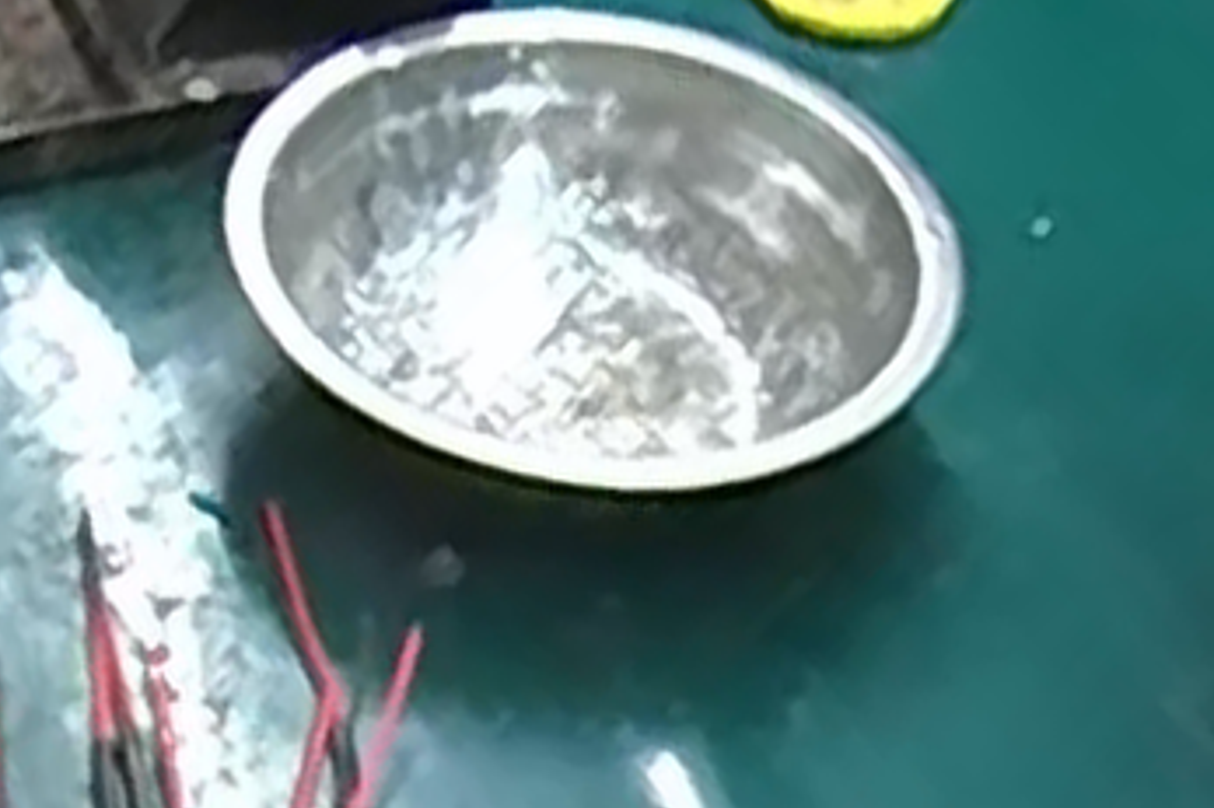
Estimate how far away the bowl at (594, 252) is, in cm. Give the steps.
Edges: (222, 190), (964, 313)
Actual size ≈ 14.4 cm
Apparent size = √((964 - 222)² + (313 - 190)²) = 752 px
Focal length ≈ 2570 px
Distance from the camera = focal length · actual size / apparent size = 2570 · 14.4 / 752 = 49.2 cm
